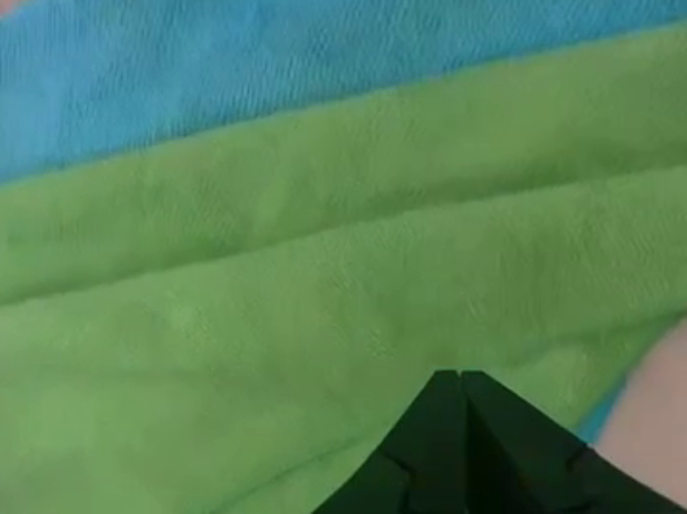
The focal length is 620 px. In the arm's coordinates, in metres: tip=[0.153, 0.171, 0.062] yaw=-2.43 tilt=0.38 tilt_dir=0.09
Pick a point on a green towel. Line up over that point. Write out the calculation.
Green towel: at (150, 328)
Where the gripper would land: (505, 327)
Gap right in the picture ≈ -0.113 m
Gap up in the picture ≈ -0.009 m
Picture right, in the arm's axes = (cos(yaw), sin(yaw)) = (cos(-2.43), sin(-2.43)) = (-0.757, -0.653)
Picture up, in the arm's axes = (-sin(yaw), cos(yaw)) = (0.653, -0.757)
Move = gap right × picture right + gap up × picture up = -0.113 × (-0.757, -0.653) + (-0.009) × (0.653, -0.757) = (0.080, 0.081) m
Target = tip + move = (0.153, 0.171) + (0.080, 0.081) = (0.233, 0.252) m
Distance to move = √(0.080² + 0.081²) = 0.114 m
Lined up already (within 0.02 m)? 0.114 ≥ 0.02, so no
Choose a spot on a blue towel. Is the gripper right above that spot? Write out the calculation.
Blue towel: at (213, 31)
Where the gripper would land: (505, 327)
Gap right in the picture ≈ -0.098 m
Gap up in the picture ≈ 0.086 m
Picture right, in the arm's axes = (cos(yaw), sin(yaw)) = (cos(-2.43), sin(-2.43)) = (-0.757, -0.653)
Picture up, in the arm's axes = (-sin(yaw), cos(yaw)) = (0.653, -0.757)
Move = gap right × picture right + gap up × picture up = -0.098 × (-0.757, -0.653) + 0.086 × (0.653, -0.757) = (0.130, -0.001) m
Target = tip + move = (0.153, 0.171) + (0.130, -0.001) = (0.283, 0.170) m
Distance to move = √(0.130² + (-0.001)²) = 0.130 m
Lined up (within 0.02 m)? 0.130 ≥ 0.02, so no
